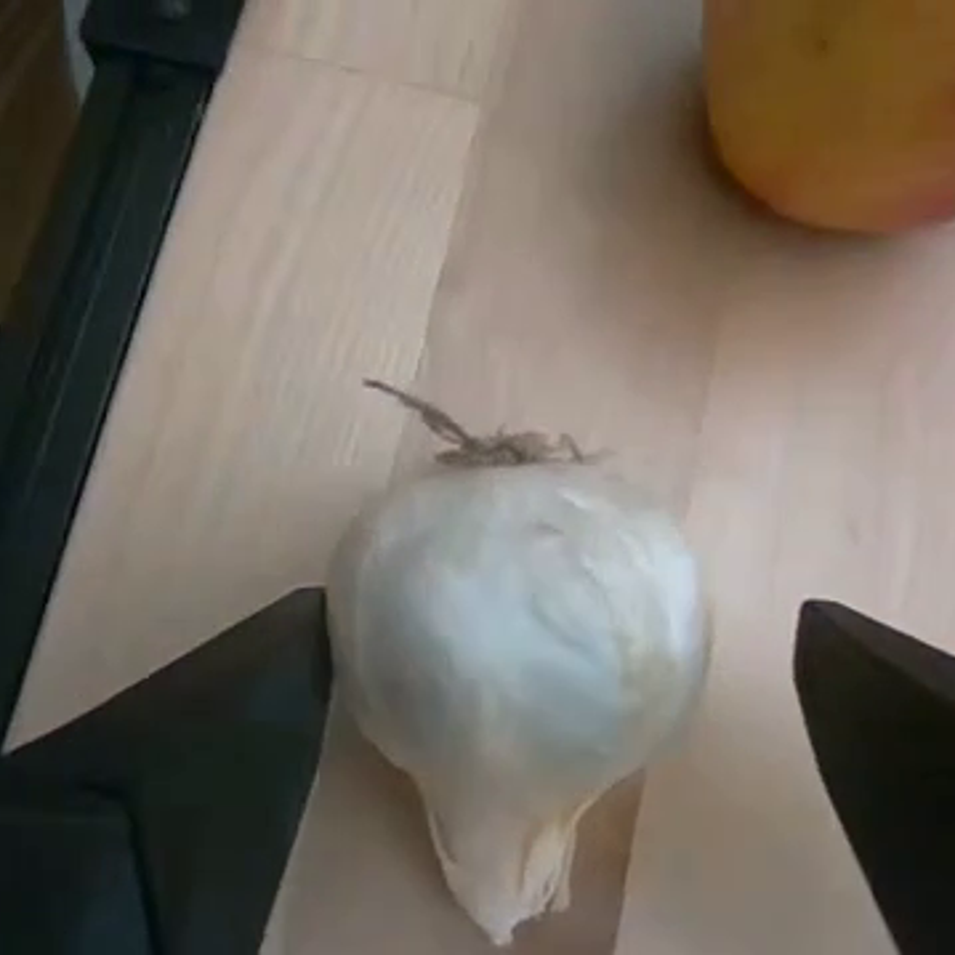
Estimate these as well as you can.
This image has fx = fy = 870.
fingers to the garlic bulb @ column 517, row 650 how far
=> 0.8 in.
